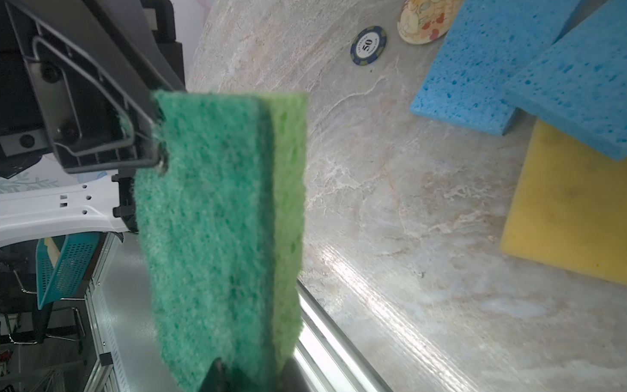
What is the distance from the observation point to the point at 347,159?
13.47 inches

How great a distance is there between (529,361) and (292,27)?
1.386 feet

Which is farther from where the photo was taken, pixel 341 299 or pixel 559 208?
pixel 341 299

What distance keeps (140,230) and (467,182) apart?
264mm

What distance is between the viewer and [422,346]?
0.276 meters

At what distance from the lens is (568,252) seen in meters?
0.223

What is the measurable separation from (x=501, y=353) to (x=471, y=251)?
0.240 ft

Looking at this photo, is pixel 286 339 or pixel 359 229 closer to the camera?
pixel 286 339

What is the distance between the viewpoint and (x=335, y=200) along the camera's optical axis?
0.343 metres

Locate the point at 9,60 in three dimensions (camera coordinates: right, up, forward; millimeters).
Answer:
(-117, 50, 92)

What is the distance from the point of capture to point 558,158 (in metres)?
0.234

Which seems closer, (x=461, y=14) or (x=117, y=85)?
(x=117, y=85)

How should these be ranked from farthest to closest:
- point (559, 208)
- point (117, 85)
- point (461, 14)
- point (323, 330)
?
point (323, 330)
point (461, 14)
point (559, 208)
point (117, 85)

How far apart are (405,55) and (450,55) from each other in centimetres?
4.8

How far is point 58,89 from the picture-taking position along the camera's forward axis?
9.5cm

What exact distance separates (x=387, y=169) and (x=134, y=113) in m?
0.269

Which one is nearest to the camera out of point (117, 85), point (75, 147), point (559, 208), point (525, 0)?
point (117, 85)

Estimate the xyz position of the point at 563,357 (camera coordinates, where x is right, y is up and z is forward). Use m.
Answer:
(0.167, -0.104, 0.233)

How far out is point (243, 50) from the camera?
1.556 ft

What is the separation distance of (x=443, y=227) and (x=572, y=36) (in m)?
0.144

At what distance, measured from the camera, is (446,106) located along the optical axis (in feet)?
0.928

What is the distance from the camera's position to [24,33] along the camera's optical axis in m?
0.081

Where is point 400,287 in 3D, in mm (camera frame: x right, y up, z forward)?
(78, -83, 293)
